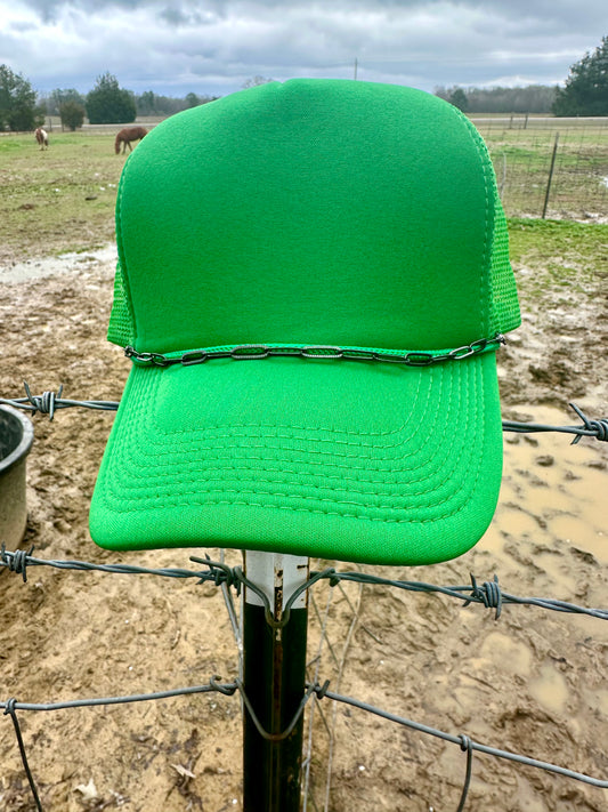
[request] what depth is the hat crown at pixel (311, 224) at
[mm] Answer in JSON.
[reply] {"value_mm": 420}
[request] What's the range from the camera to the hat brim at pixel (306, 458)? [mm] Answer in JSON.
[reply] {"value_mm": 371}
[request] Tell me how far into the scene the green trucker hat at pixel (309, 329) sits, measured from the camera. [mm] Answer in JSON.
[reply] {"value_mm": 420}
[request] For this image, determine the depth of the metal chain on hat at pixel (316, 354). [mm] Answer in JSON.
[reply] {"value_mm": 415}
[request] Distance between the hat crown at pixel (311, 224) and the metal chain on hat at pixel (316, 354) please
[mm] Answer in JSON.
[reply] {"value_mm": 60}
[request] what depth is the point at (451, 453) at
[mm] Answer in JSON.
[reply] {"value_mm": 389}
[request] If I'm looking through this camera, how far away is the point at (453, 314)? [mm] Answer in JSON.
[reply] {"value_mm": 423}
